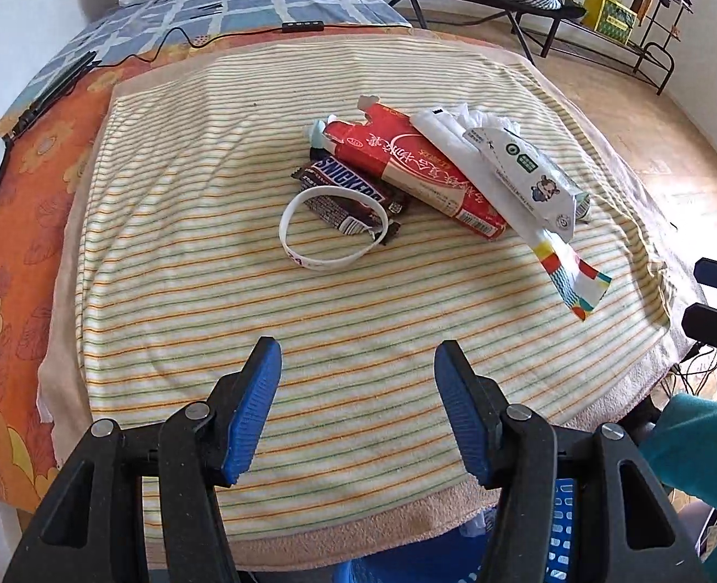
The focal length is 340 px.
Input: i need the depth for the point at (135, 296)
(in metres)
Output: 0.19 m
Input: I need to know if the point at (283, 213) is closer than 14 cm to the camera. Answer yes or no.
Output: No
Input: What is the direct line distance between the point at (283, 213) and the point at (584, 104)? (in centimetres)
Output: 153 cm
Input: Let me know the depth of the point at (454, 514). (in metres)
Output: 0.16 m
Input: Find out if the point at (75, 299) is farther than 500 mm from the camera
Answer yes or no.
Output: No
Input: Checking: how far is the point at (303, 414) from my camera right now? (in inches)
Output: 7 in
